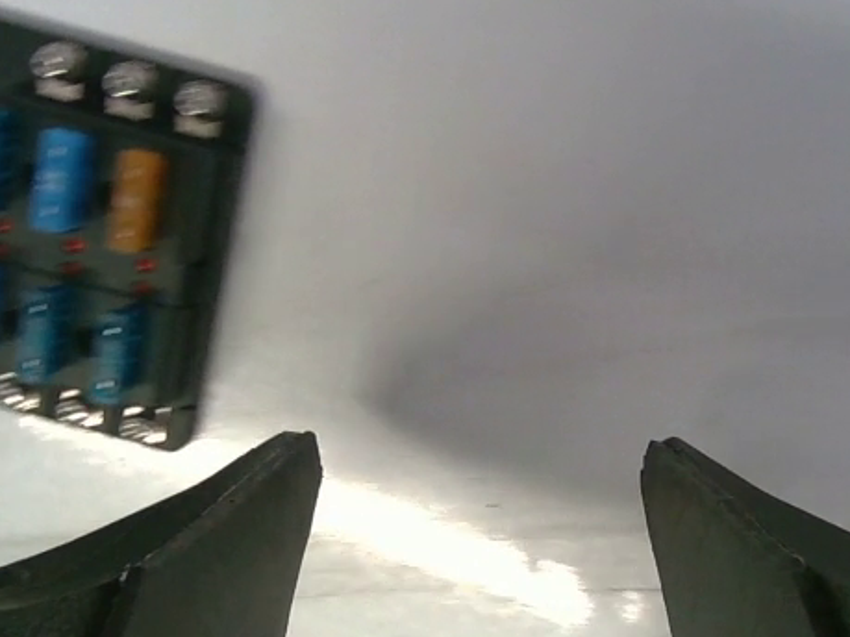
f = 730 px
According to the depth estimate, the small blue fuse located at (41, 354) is 15 centimetres from the camera.
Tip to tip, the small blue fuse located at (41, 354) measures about 2 centimetres.
